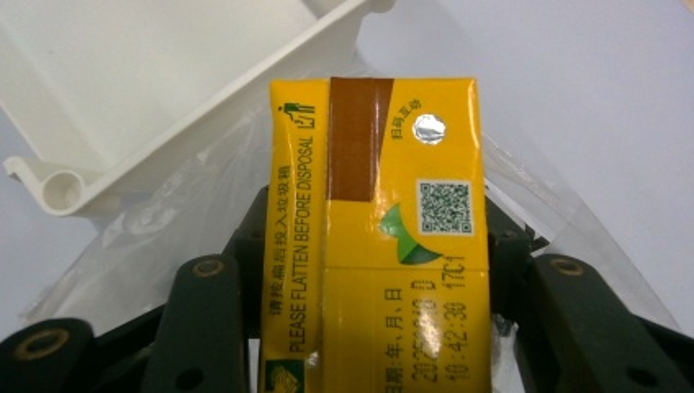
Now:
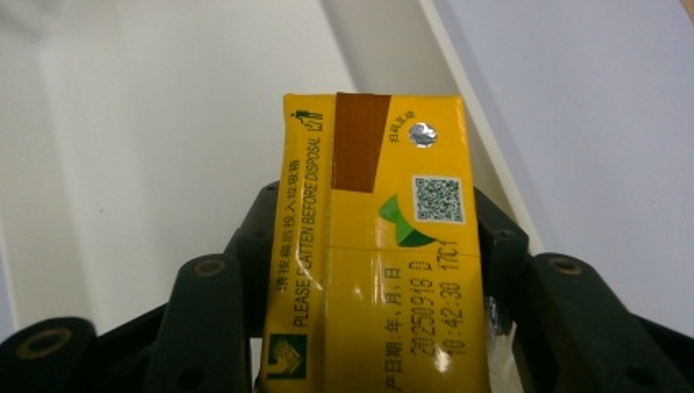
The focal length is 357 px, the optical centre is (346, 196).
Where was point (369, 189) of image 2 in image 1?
moved
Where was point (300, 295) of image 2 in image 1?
moved
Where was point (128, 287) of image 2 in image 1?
[95, 100]
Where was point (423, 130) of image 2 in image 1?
moved
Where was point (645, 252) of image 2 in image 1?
out of view
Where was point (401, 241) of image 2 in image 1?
moved
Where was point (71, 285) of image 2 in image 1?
[48, 106]
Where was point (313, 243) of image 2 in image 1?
moved
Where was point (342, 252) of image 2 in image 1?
moved
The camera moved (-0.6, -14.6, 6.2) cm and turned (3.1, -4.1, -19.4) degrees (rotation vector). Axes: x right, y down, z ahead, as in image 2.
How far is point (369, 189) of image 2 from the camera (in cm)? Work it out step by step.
Same point in image 1: it moved, so can't triangulate
Estimated depth ≈ 7.7 cm
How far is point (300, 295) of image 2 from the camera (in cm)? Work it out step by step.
Same point in image 1: it moved, so can't triangulate
Estimated depth ≈ 7.0 cm
